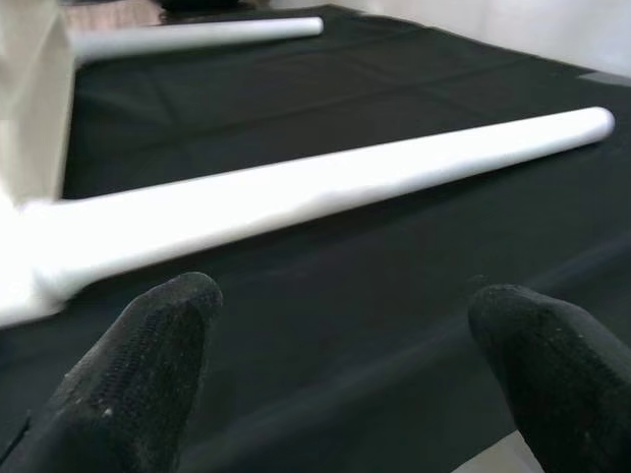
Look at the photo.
Query: Please tell me whether point (458, 218) or point (446, 91) is farther from the camera.
Result: Point (446, 91)
Query: How far from the camera would you say point (490, 41) is, in centimetres?
Result: Around 61.9 centimetres
Query: the depth at point (114, 232), in centimetres?
Result: Around 19.6 centimetres
Query: Are the camera and point (210, 118) separated by more than 88 centimetres? Return a boolean.
Result: False
Query: Work out whether point (475, 68) or point (183, 144) is the more distant one.
Result: Point (475, 68)
